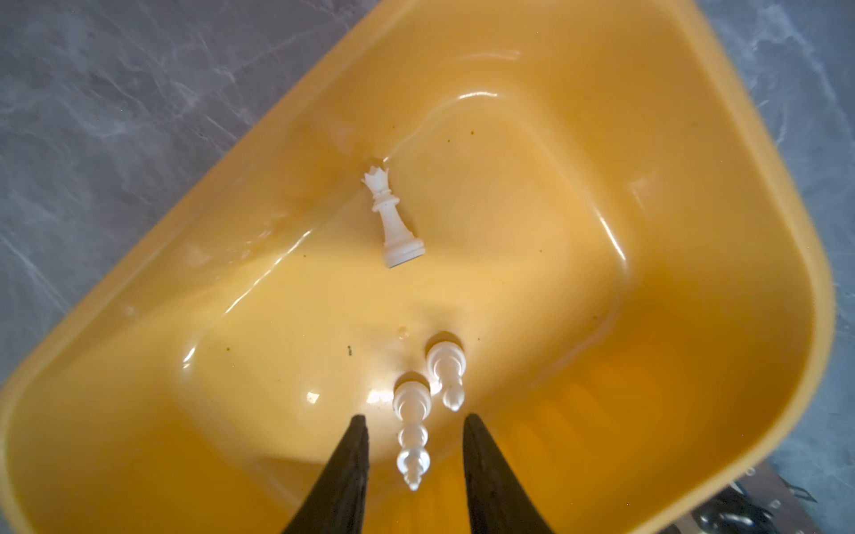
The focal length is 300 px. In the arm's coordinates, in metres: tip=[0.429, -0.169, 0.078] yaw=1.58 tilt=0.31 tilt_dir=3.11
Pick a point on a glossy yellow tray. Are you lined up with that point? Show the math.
Glossy yellow tray: at (694, 232)
Where the gripper would land: (412, 350)
Offset right in the picture ~ 0.098 m
Offset up in the picture ~ 0.058 m
Picture right, in the arm's axes = (cos(yaw), sin(yaw)) = (cos(1.58), sin(1.58)) = (-0.009, 1.000)
Picture up, in the arm's axes = (-sin(yaw), cos(yaw)) = (-1.000, -0.009)
Move = offset right * picture right + offset up * picture up = 0.098 * (-0.009, 1.000) + 0.058 * (-1.000, -0.009) = (-0.059, 0.097) m
Goal = tip + move = (0.429, -0.169) + (-0.059, 0.097) = (0.370, -0.072) m
Distance to move = sqrt((-0.059)**2 + 0.097**2) = 0.114 m
Lined up (within 0.02 m)? 0.114 >= 0.02, so no
